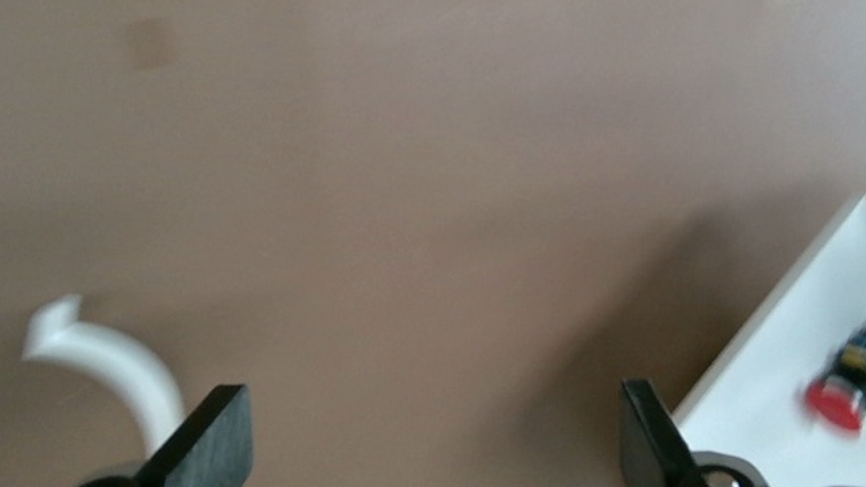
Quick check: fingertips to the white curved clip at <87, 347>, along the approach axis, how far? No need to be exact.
around 227 mm
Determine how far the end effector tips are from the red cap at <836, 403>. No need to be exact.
around 375 mm
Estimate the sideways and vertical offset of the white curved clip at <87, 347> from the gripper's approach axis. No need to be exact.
left by 240 mm and down by 78 mm
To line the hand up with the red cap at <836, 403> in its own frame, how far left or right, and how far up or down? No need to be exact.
right by 253 mm and down by 125 mm
